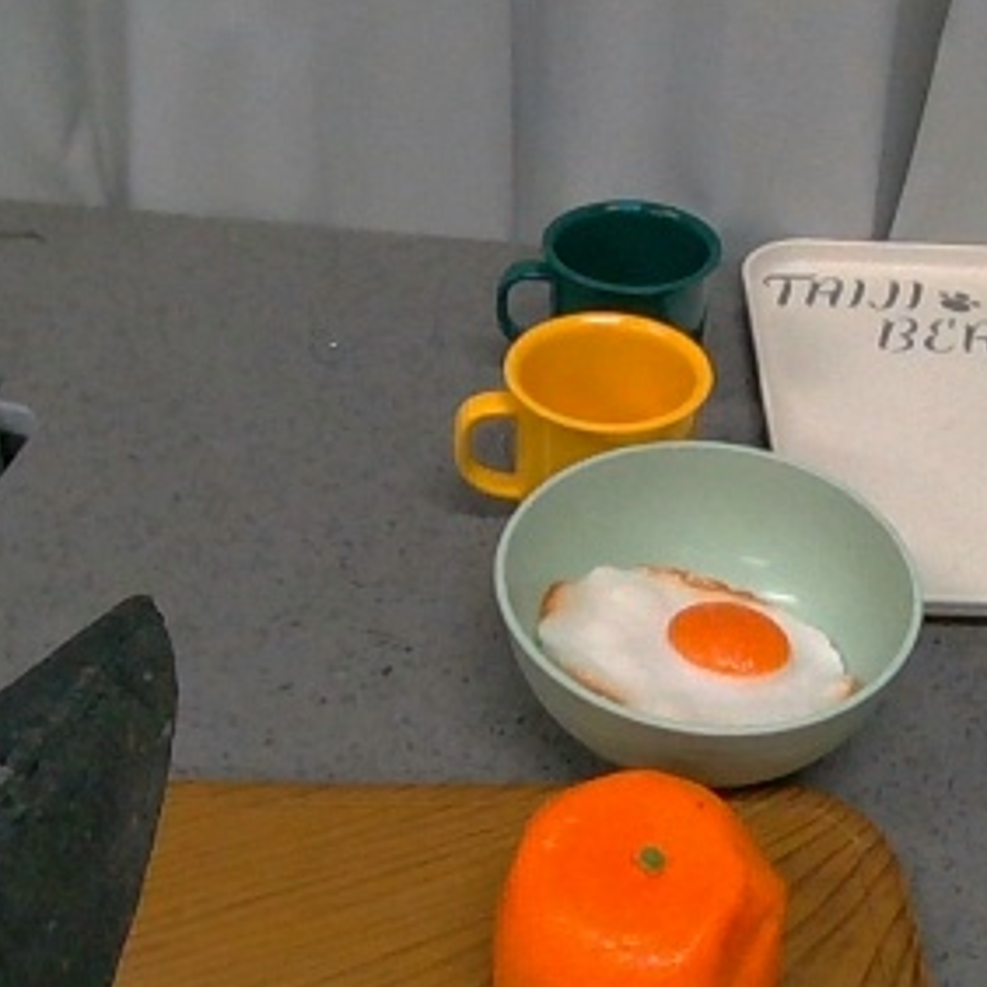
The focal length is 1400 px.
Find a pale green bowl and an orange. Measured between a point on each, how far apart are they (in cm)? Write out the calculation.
Pale green bowl: pixel (747, 516), depth ≈ 49.2 cm
Orange: pixel (638, 918), depth ≈ 31.9 cm
Offset across the image ≈ 8.7 cm
Depth offset = 49.2 - 31.9 = 17.3 cm
Distance = sqrt(offset across the image^2 + depth offset^2) = sqrt(8.7^2 + 17.3^2) = 19.4 cm
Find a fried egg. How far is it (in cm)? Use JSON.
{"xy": [694, 652], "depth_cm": 45.0}
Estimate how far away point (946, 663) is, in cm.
49.4
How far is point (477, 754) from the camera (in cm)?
44.7
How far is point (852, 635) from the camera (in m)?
0.46
